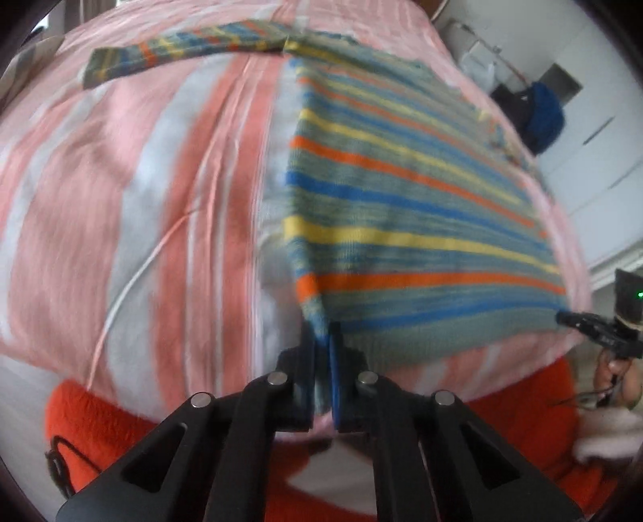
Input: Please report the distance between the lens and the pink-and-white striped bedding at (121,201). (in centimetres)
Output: 9.7
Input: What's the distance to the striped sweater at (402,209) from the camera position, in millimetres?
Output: 152
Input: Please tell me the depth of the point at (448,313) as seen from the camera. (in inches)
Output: 5.9
